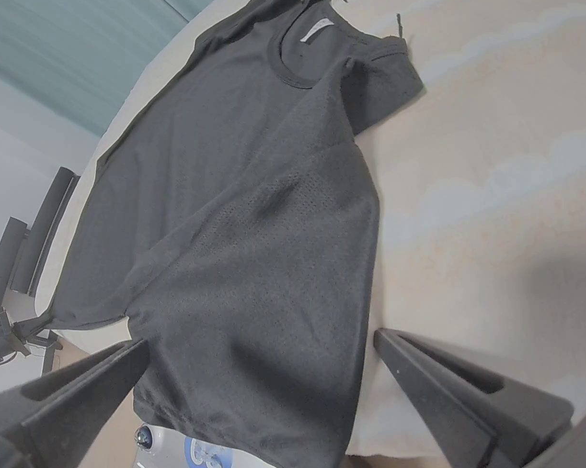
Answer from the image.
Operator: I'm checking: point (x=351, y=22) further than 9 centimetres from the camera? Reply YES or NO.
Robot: YES
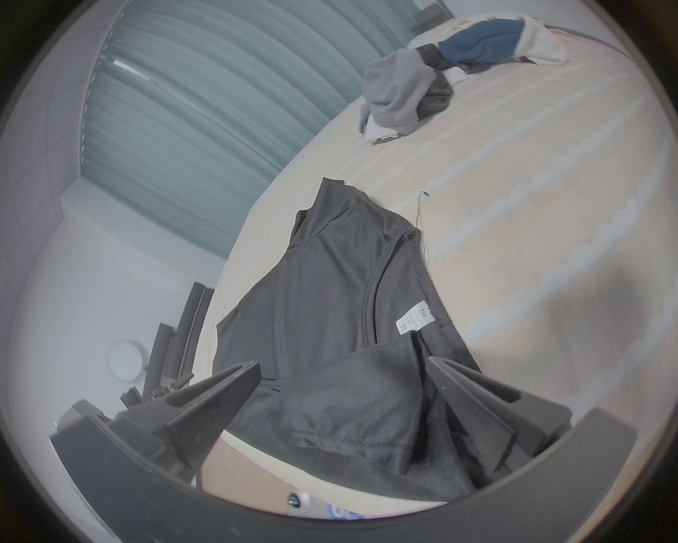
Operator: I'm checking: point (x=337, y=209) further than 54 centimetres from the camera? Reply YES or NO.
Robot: NO
